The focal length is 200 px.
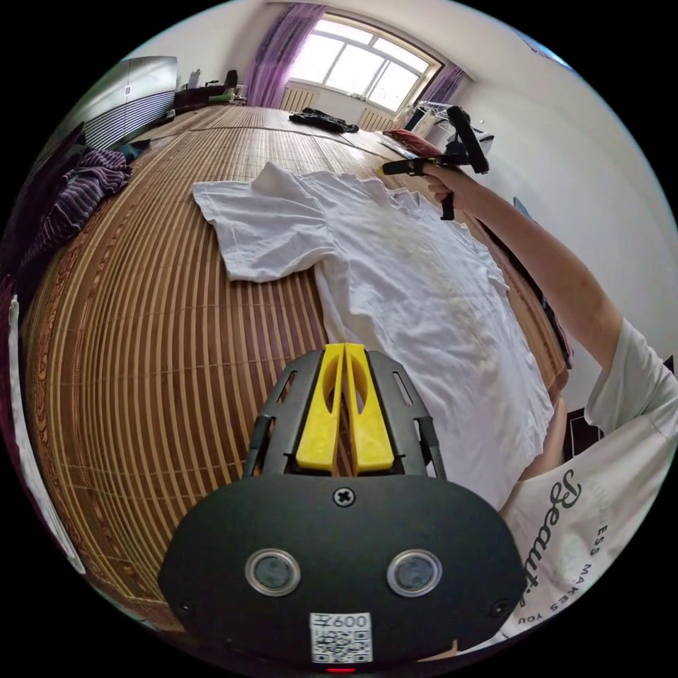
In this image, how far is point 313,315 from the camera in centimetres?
41.8

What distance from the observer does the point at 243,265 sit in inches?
15.06

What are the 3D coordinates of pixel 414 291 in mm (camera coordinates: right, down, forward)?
(227, -147, 568)

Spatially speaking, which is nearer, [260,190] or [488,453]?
[488,453]

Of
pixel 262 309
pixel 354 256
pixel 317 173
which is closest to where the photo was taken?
pixel 262 309

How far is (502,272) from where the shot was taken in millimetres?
1112

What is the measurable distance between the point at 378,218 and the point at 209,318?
67.7cm

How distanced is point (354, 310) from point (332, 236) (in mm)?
241

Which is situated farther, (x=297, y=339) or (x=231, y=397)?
(x=297, y=339)

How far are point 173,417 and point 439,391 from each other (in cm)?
55.2

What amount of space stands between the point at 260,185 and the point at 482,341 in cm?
95.5

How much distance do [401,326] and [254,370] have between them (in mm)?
349

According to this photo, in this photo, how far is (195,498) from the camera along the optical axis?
191mm

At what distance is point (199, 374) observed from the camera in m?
0.28

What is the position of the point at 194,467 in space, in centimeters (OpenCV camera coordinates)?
(-21.9, 19.1, 21.3)

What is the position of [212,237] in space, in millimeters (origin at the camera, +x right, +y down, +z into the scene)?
(-305, -247, 390)

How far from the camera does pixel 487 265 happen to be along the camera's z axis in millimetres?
1012

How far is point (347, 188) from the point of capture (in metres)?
0.71

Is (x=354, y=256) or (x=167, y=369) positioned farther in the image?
(x=354, y=256)

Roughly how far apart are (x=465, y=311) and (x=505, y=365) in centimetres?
29.1

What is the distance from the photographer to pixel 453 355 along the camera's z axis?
0.51 meters

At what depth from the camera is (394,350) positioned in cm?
43.5

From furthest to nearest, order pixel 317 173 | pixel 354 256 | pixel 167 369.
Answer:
pixel 317 173, pixel 354 256, pixel 167 369
